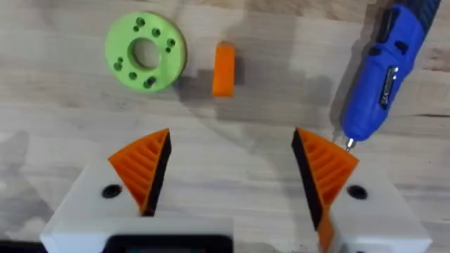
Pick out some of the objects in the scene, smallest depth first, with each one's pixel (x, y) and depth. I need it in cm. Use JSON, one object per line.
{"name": "orange plastic block", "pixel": [223, 82], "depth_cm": 24.5}
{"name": "blue electric screwdriver", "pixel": [404, 28], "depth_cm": 27.1}
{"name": "green plastic disc", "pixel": [170, 42], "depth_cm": 29.6}

